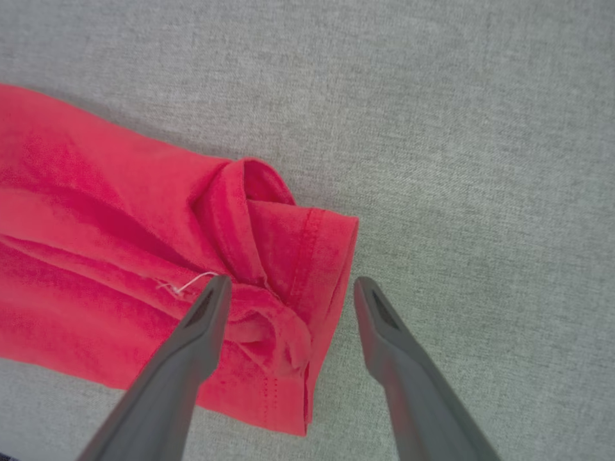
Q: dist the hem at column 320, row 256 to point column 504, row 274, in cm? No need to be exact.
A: Around 8cm.
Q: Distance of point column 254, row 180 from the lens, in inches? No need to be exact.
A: Around 5in.
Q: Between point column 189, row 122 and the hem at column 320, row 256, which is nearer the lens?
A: The hem at column 320, row 256.
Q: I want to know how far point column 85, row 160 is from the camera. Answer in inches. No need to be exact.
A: Around 5in.
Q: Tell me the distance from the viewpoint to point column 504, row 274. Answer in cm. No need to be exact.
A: Around 14cm.
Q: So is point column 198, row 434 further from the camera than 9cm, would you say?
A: Yes.
